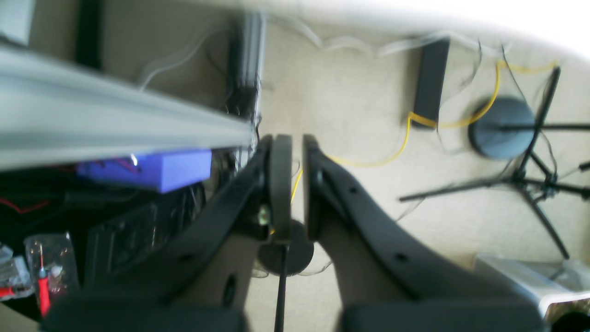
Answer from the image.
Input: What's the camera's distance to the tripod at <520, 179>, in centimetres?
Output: 92.9 cm or so.
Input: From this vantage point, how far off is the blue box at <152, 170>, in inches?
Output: Around 10.1 in.
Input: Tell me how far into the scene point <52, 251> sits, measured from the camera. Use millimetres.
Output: Close to 444 mm.
